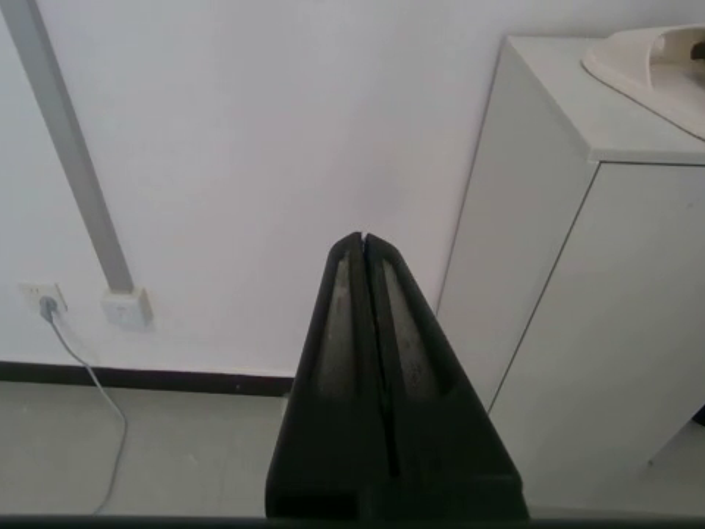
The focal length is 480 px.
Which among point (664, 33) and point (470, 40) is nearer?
point (664, 33)

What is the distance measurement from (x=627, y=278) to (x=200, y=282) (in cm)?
69.3

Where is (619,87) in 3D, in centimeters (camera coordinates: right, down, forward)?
(26.4, -17.6, 49.3)

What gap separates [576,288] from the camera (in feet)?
1.640

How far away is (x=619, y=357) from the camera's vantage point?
57.9cm

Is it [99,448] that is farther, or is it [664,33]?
[99,448]

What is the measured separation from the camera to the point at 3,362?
1024 mm

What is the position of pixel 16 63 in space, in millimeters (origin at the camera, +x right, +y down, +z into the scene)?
(-461, -275, 626)

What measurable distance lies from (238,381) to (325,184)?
21.61 inches

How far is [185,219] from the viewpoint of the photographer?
0.799m

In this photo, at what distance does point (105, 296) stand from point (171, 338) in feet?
0.565

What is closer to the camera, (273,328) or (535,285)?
(535,285)

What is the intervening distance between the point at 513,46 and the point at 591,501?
77.0cm

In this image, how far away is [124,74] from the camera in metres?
0.644

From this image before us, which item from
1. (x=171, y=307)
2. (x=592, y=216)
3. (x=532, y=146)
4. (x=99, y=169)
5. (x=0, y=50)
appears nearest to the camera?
(x=592, y=216)

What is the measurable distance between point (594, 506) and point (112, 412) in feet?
3.276

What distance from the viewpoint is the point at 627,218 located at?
0.443 meters

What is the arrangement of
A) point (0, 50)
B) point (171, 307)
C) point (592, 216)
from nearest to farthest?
point (592, 216), point (0, 50), point (171, 307)

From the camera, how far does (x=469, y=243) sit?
2.415 feet

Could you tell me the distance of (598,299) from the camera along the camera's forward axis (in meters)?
0.511

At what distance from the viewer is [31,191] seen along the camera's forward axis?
2.477 feet

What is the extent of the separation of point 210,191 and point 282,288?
237 millimetres

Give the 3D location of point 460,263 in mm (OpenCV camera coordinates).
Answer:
(170, -1, 786)
